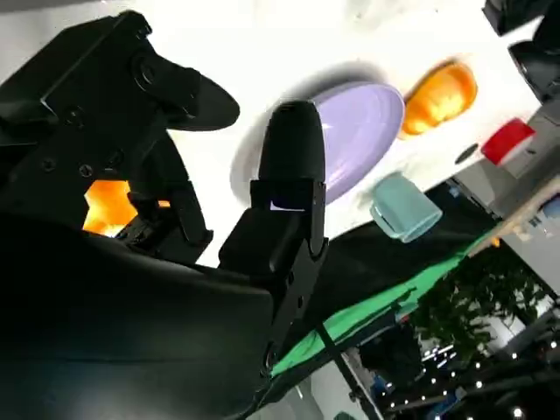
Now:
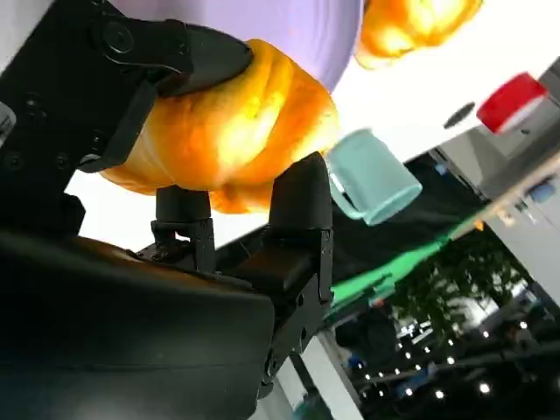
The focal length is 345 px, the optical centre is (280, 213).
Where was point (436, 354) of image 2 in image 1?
[463, 379]
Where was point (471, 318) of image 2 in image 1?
[496, 338]
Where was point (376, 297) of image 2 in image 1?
[401, 312]
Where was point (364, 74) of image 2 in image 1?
[398, 139]
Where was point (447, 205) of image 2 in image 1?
[462, 224]
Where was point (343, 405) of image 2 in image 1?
out of view
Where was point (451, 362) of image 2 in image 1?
[480, 386]
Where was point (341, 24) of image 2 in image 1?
[390, 120]
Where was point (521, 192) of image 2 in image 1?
[534, 207]
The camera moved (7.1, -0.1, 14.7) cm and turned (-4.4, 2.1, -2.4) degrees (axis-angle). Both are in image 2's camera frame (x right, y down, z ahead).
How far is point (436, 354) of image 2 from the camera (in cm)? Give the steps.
Same point in image 1: (463, 379)
Lens distortion: small
Corrected for the turn = (463, 379) rotated by (4.4, -2.1, 2.4) degrees = (435, 352)
Disparity in y = 352 - 354 = -2 px, too small to triangulate
Depth by eye ≈ 411.0 cm
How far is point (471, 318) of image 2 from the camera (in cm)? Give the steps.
Same point in image 1: (496, 338)
Lens distortion: small
Corrected for the turn = (496, 338) rotated by (4.4, -2.1, 2.4) degrees = (469, 315)
Disparity in y = 315 - 318 = -3 px, too small to triangulate
Depth by eye ≈ 400.3 cm
